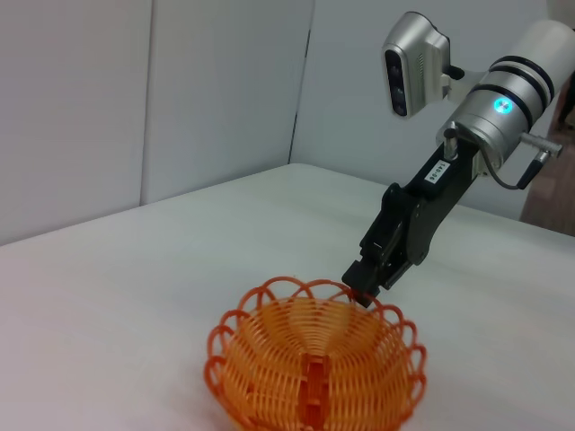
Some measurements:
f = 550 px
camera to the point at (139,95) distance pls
58.3 centimetres
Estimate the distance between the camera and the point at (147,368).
35.0 centimetres
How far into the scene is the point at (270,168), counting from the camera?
89.3 centimetres
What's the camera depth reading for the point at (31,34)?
45.6 centimetres
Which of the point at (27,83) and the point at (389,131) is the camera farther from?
the point at (389,131)
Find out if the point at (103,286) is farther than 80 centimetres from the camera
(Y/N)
N
